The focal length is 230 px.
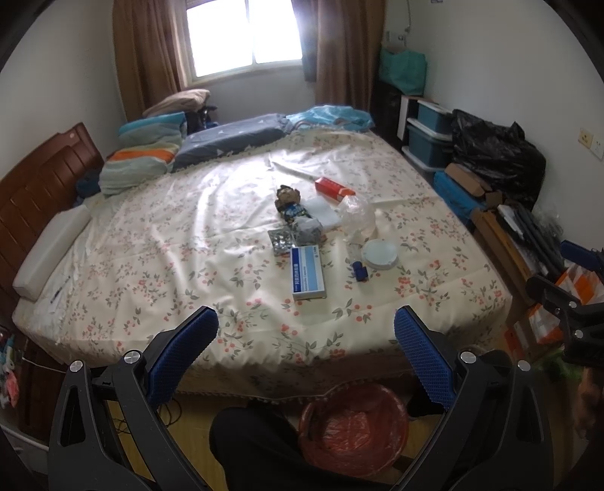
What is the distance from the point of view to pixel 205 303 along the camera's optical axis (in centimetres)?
47.1

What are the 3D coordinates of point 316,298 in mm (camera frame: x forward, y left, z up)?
(462, -35, -106)

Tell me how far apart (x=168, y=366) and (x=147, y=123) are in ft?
5.31

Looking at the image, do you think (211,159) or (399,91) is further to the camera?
(399,91)

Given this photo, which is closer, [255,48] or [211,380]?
[211,380]

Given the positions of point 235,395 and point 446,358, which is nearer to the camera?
point 446,358

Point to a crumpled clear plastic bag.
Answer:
(357, 219)

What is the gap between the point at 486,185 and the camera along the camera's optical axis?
995mm

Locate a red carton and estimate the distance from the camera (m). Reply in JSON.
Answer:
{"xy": [334, 189], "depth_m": 0.690}

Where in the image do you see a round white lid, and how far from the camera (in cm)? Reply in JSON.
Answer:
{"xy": [380, 254], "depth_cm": 50.7}

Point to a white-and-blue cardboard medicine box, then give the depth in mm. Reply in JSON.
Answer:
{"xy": [308, 272], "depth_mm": 487}

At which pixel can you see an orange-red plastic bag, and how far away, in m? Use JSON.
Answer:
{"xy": [355, 431], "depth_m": 0.639}

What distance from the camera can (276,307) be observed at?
455 millimetres

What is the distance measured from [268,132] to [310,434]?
4.059ft

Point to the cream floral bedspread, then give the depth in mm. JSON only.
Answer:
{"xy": [159, 241], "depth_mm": 648}

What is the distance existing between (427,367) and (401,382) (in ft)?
3.02

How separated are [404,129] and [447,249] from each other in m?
1.53

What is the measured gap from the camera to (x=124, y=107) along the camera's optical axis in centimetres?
155.1

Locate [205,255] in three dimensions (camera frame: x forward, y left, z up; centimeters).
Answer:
(58.1, 25.0, -2.6)

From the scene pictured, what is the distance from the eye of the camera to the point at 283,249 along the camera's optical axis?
22.33 inches

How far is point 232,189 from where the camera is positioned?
81.8cm

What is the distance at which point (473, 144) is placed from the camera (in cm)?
101.5

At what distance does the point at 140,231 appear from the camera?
0.71 m
